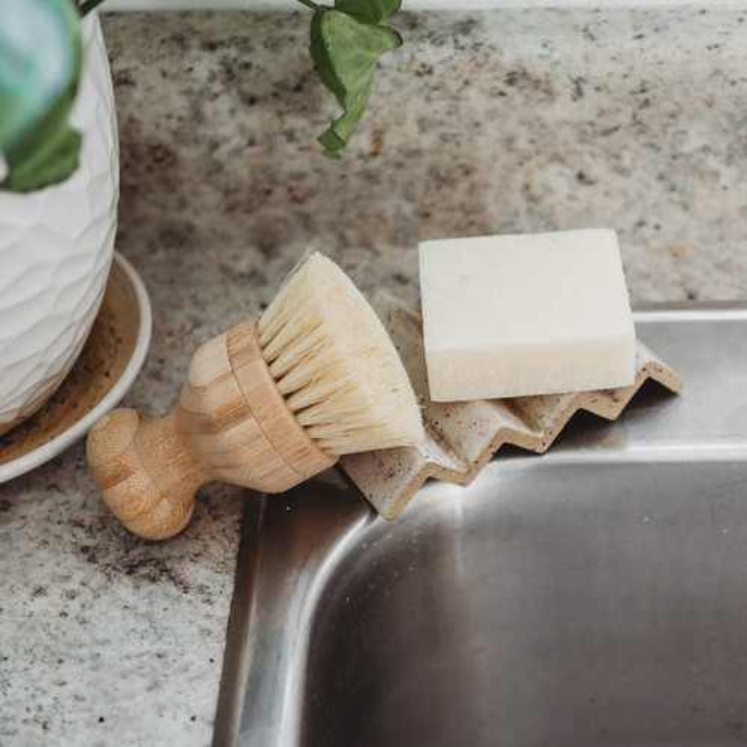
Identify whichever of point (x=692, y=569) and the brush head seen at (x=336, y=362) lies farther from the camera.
point (x=692, y=569)
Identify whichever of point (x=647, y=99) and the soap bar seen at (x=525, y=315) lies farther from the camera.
point (x=647, y=99)
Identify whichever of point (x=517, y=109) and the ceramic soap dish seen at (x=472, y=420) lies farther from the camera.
point (x=517, y=109)
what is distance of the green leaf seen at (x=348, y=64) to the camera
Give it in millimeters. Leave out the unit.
498
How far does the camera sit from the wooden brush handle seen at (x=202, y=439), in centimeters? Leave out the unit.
48.8
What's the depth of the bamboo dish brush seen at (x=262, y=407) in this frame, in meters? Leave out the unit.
0.469
